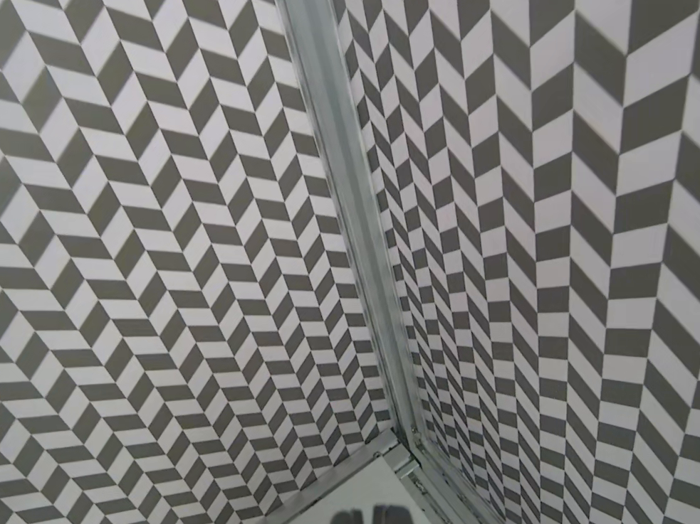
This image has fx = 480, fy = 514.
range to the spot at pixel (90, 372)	392 millimeters.
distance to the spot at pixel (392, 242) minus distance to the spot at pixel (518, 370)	94 millimeters.
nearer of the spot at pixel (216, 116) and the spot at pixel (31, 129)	The spot at pixel (31, 129).
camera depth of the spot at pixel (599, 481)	359 millimeters.
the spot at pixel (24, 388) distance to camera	367 millimeters.
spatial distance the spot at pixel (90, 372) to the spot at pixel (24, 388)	49 millimeters.
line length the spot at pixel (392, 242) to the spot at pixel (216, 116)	202 millimeters.
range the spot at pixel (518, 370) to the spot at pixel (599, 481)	88 millimeters.
